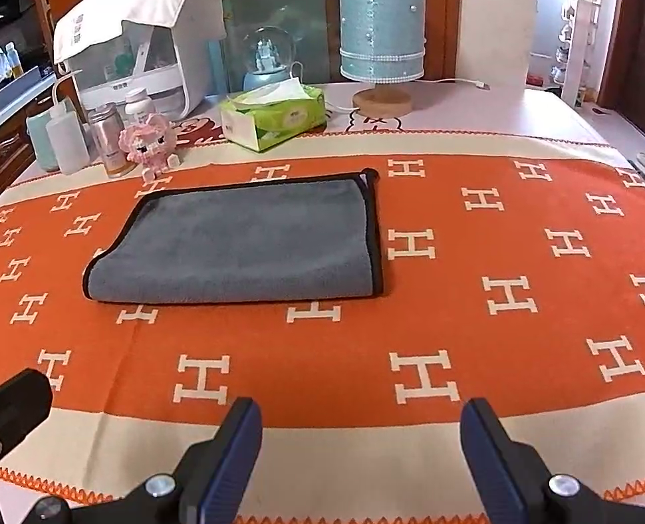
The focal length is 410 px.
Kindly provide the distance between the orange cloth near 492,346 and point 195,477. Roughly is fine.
That's roughly 11 inches.
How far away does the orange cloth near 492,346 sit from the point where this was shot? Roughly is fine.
Somewhere near 12 inches.
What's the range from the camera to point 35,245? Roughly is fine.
Maybe 19 inches.
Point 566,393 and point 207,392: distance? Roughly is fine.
About 11 inches apart.
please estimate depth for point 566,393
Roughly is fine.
Close to 10 inches.
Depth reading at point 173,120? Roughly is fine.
28 inches or so.
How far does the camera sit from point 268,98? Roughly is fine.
Maybe 22 inches.
